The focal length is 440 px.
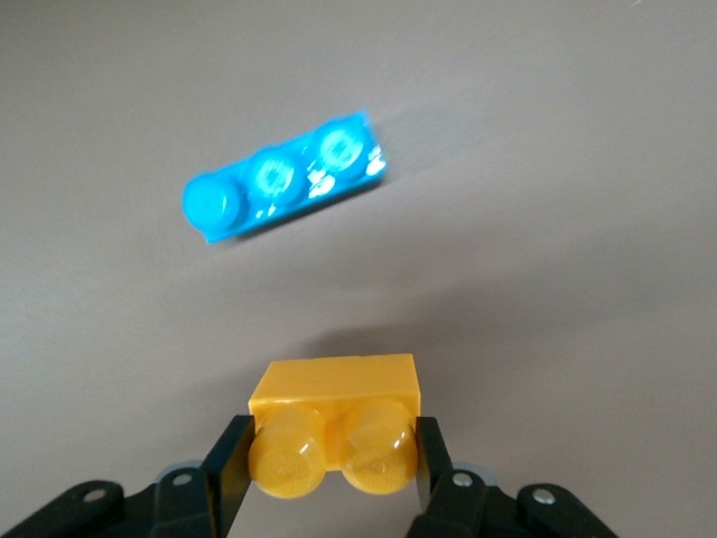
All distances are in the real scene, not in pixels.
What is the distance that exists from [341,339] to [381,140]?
0.117 m

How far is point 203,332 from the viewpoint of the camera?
261 millimetres

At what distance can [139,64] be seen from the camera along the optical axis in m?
0.239

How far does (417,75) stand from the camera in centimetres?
23.6

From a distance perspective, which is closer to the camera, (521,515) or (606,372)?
(521,515)

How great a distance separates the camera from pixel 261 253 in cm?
25.3

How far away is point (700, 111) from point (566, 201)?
0.084 meters

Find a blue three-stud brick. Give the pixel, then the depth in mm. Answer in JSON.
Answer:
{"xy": [280, 177], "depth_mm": 196}

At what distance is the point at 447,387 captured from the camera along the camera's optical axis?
263 mm

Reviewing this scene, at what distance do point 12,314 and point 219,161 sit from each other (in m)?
0.160

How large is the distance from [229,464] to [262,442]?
0.044ft

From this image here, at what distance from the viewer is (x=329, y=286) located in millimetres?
255

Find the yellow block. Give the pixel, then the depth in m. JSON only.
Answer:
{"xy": [334, 396], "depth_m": 0.155}

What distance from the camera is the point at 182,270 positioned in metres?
0.256

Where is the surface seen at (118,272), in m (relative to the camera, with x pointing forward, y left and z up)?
(0.257, 0.145, 0.001)

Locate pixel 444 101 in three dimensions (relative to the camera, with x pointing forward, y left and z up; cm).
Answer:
(23.8, -4.5, 9.5)

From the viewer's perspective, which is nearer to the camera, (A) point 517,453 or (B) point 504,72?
(B) point 504,72

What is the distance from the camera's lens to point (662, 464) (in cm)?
26.6
